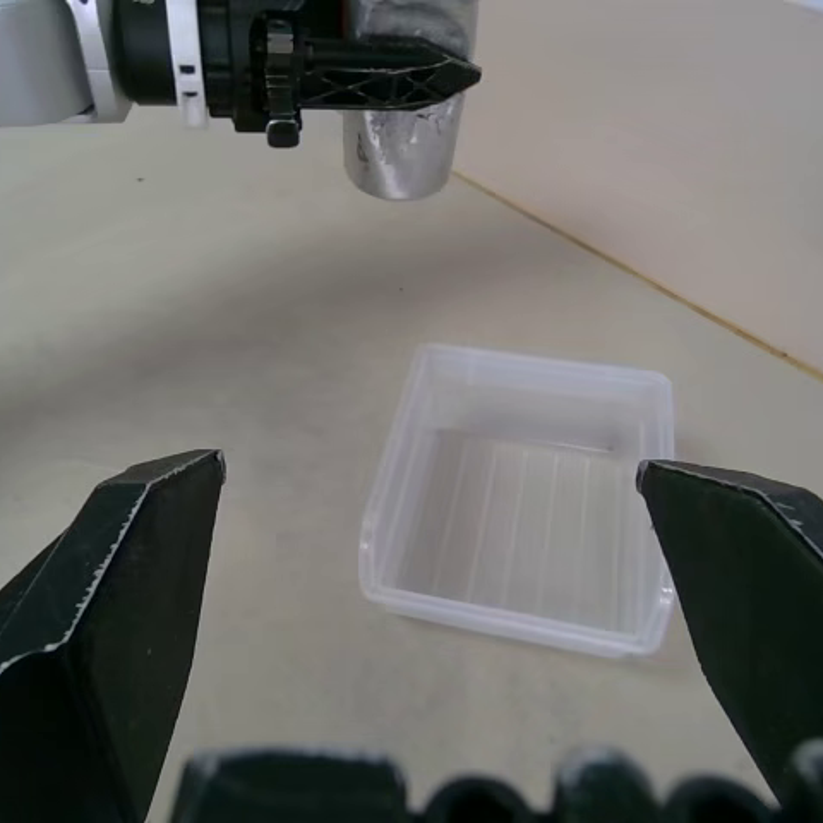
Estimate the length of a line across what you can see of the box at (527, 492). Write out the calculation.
Actual size ≈ 10.9 cm
Endpoints: (506, 637), (548, 359)
Apparent size = √((548 − 506)² + (637 − 359)²) = 281 px
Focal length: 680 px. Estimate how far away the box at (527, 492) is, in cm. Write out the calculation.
Depth = focal length × actual size ÷ apparent size = 680 × 10.9 ÷ 281 = 26.4 cm
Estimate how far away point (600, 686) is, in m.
0.23
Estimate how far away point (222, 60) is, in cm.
24.4
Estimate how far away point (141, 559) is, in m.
0.07
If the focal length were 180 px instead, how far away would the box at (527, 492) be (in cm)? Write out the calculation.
Depth = focal length × actual size ÷ apparent size = 180 × 10.9 ÷ 281 = 7.0 cm
